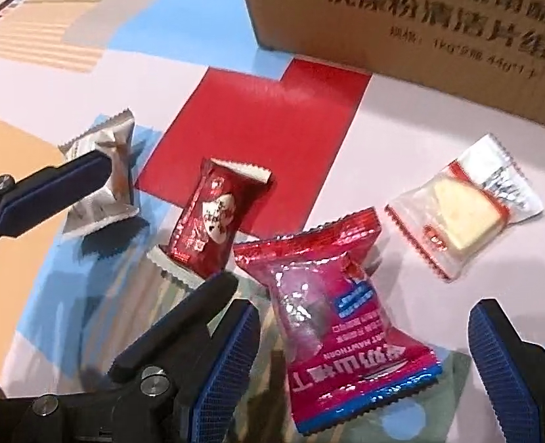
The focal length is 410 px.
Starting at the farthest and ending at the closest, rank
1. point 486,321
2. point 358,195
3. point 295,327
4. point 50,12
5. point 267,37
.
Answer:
point 50,12 → point 267,37 → point 358,195 → point 295,327 → point 486,321

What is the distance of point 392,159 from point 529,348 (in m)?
0.118

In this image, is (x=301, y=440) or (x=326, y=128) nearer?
(x=301, y=440)

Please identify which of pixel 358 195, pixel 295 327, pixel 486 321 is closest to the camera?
pixel 486 321

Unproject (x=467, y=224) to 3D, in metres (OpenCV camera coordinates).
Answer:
(0.078, 0.002, 0.151)

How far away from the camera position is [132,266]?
189 millimetres

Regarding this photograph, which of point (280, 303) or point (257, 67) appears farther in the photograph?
point (257, 67)

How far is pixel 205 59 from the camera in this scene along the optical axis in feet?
0.772

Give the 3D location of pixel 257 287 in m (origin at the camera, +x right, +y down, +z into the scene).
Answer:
(-0.007, 0.028, 0.171)

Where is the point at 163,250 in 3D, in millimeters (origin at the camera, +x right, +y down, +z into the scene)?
(-48, 13, 174)

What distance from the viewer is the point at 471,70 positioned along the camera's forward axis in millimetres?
162

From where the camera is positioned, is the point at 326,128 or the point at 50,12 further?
the point at 50,12

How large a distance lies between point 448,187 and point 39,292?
8.52 inches

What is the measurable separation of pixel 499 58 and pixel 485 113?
3.8 cm

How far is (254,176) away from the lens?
184mm

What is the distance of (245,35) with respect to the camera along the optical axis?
0.776 ft

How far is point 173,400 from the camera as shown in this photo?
8.0 cm

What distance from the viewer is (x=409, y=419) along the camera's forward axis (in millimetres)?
136

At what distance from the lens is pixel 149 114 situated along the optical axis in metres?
0.227

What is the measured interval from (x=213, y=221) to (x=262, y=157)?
46 mm

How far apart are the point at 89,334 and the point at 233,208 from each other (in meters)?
0.097

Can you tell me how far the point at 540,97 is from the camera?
0.497ft

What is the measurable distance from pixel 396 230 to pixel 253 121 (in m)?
0.093
